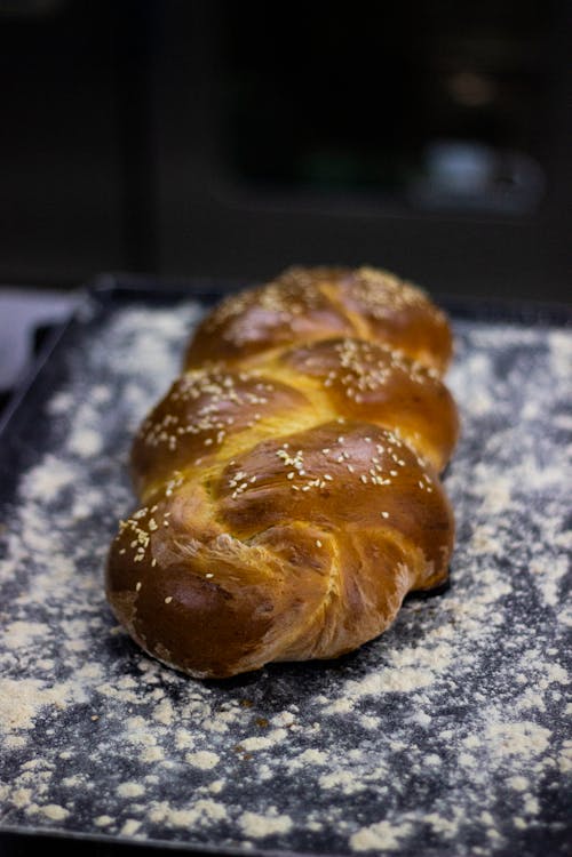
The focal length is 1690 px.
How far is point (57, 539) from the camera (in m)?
0.776
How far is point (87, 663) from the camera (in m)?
0.700
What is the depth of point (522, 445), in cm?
85.2
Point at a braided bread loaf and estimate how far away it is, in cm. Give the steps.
Position in the image: (292, 478)
Opposite edges: (189, 673), (395, 279)
Apparent span = sqrt((395 - 189)**2 + (673 - 279)**2) = 445 px
Physical span ~ 19.0 cm
Distance from the camera = focal length * physical span / apparent span = 1690 * 19.0 / 445 = 72.2 cm
